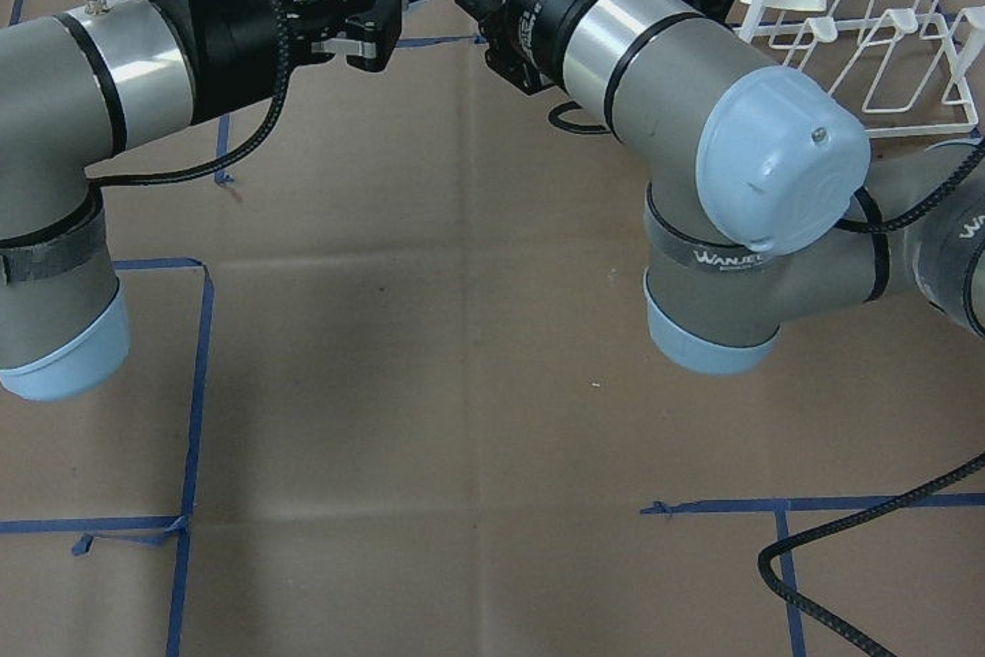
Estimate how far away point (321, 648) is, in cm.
74.9
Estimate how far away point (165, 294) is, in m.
0.89
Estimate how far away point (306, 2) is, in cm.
53.4
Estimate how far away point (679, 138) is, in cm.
44.4
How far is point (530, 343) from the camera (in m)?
0.84
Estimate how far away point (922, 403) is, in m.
0.80
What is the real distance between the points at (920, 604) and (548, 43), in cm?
54.3
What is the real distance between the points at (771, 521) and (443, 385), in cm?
29.0
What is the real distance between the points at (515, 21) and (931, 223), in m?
0.24
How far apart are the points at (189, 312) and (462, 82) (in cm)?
34.9
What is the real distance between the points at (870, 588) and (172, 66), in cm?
64.4
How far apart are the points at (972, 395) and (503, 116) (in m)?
0.48
